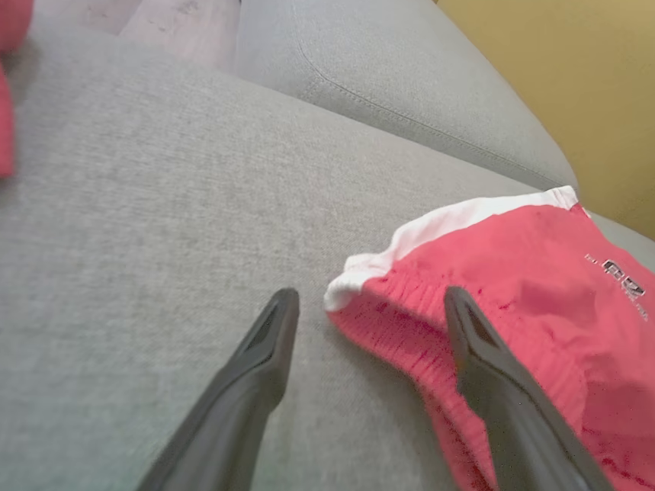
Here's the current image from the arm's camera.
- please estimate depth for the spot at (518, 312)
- About 12.8 cm.
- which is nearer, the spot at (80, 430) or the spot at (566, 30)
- The spot at (80, 430).
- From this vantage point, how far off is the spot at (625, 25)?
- About 65.9 cm.
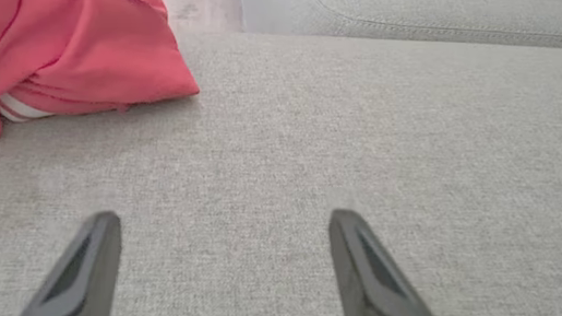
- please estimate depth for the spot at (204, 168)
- About 23.6 cm.
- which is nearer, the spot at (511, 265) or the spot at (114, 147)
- The spot at (511, 265).
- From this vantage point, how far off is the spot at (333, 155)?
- About 25.6 cm.
